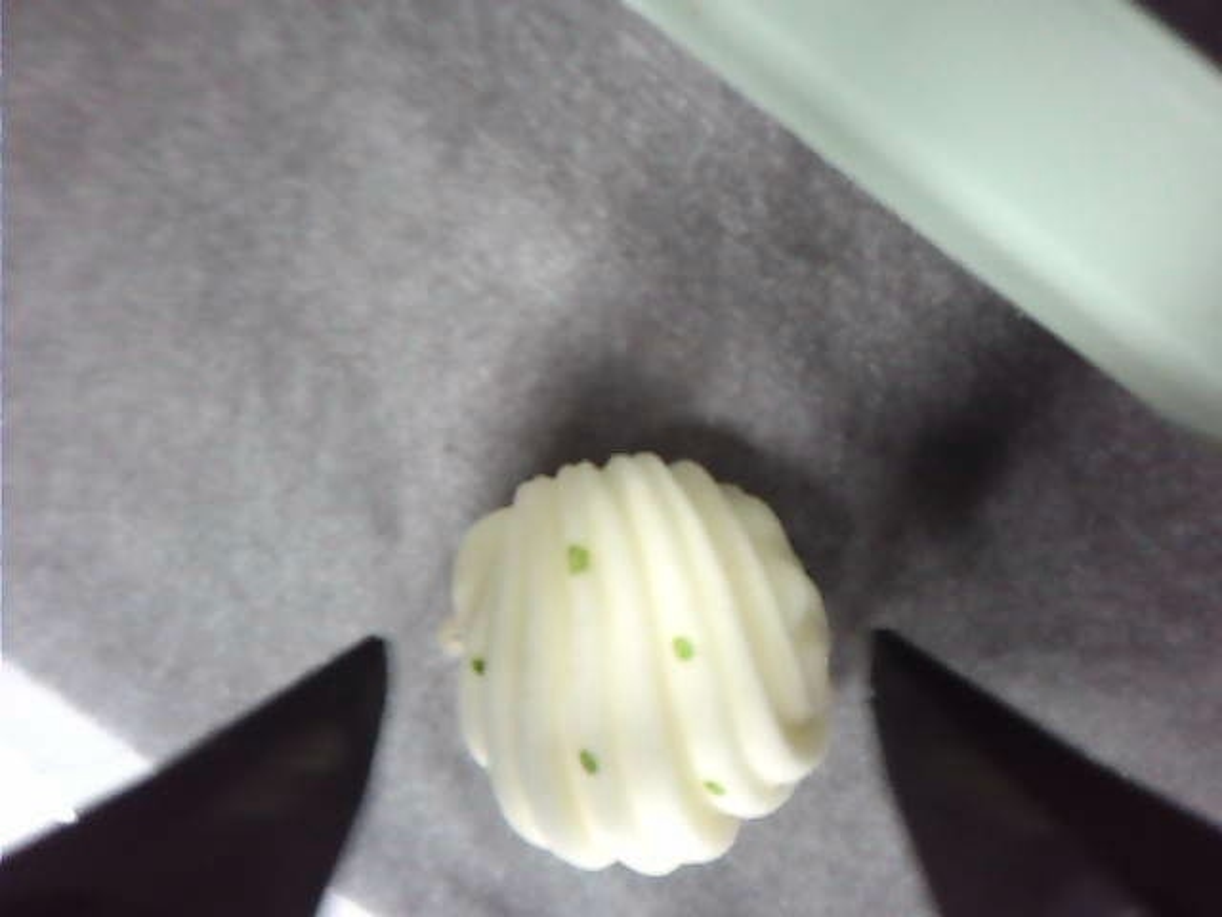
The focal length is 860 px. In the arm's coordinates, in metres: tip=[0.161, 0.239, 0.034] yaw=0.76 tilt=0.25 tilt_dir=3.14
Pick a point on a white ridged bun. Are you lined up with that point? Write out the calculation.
White ridged bun: at (640, 660)
Where the gripper would land: (633, 662)
Gap right in the picture ≈ 0.003 m
Gap up in the picture ≈ 0.009 m
Picture right, in the arm's axes = (cos(yaw), sin(yaw)) = (cos(0.76), sin(0.76)) = (0.725, 0.689)
Picture up, in the arm's axes = (-sin(yaw), cos(yaw)) = (-0.689, 0.725)
Move = gap right × picture right + gap up × picture up = 0.003 × (0.725, 0.689) + 0.009 × (-0.689, 0.725) = (-0.004, 0.009) m
Target = tip + move = (0.161, 0.239) + (-0.004, 0.009) = (0.157, 0.248) m
Distance to move = √((-0.004)² + 0.009²) = 0.010 m
Lined up (within 0.02 m)? 0.010 < 0.02, so yes
